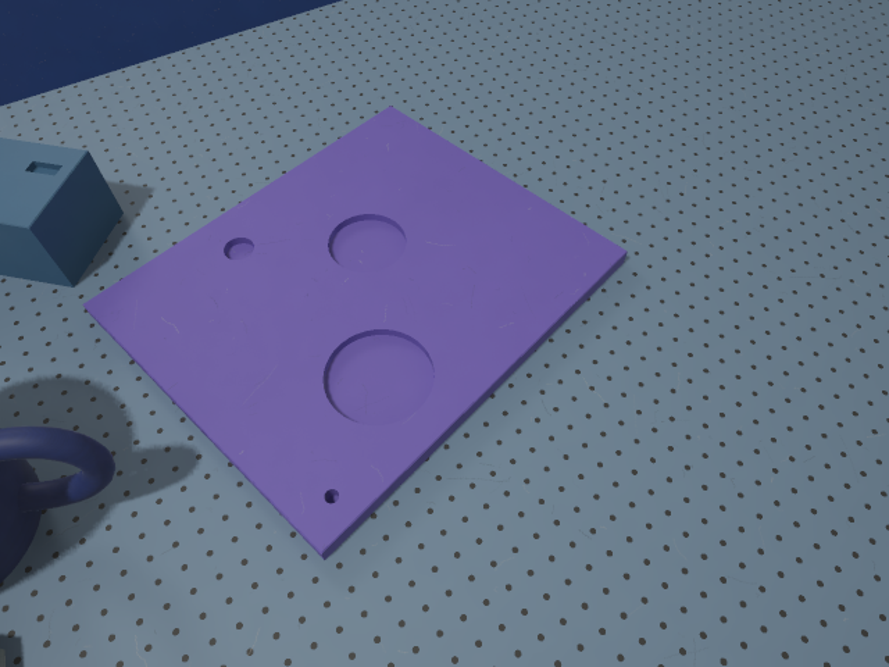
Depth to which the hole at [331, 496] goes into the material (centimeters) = 0.6
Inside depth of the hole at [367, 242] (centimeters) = 0.4
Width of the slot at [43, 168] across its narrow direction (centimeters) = 0.7
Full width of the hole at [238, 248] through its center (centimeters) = 1.4
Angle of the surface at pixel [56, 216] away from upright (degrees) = 0
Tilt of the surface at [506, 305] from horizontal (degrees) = 0
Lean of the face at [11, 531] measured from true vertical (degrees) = 8
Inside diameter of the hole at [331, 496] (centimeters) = 0.6
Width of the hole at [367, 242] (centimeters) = 3.7
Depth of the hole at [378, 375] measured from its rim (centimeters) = 0.4
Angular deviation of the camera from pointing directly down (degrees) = 34
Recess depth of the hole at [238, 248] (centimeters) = 0.4
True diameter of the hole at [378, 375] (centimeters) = 4.6
